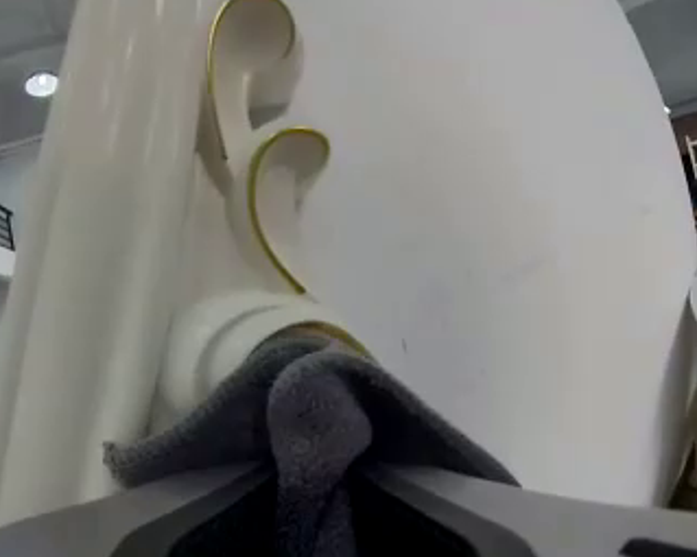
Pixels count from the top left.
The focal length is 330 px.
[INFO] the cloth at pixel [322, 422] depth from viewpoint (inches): 3.4
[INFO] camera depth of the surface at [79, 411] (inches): 2.7
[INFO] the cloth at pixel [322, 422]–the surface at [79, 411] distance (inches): 2.7
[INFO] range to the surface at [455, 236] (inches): 8.5
